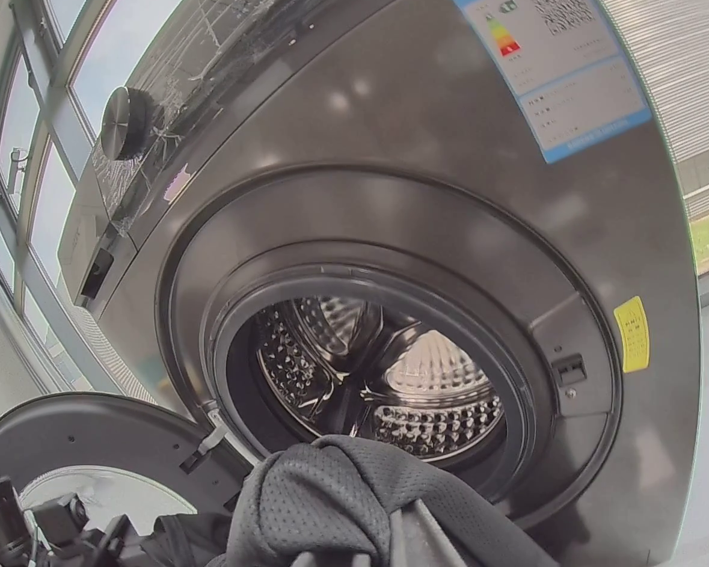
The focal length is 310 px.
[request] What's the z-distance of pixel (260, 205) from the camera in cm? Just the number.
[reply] 21.1
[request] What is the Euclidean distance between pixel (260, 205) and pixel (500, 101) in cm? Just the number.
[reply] 16.0
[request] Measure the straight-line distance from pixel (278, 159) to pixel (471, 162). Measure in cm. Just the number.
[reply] 11.3
